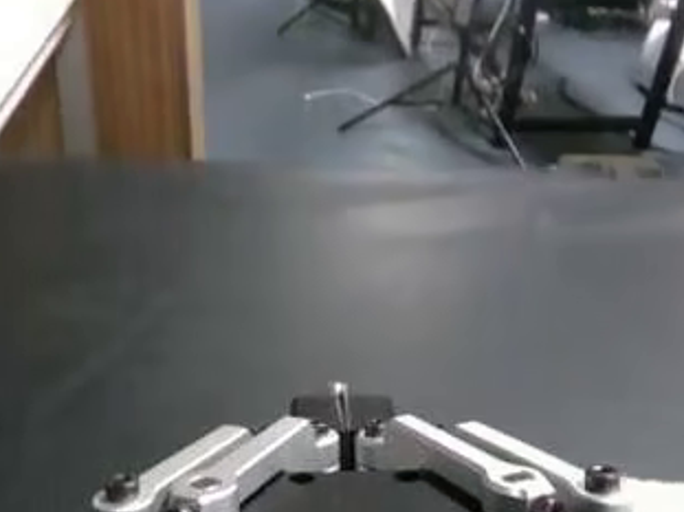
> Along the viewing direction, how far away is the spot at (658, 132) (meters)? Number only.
2.48
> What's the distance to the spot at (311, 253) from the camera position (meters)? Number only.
0.35
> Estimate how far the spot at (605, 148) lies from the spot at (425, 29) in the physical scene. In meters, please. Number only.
1.21
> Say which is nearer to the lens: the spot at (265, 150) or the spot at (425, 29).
spot at (265, 150)
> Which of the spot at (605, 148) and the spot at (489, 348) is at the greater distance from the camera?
spot at (605, 148)
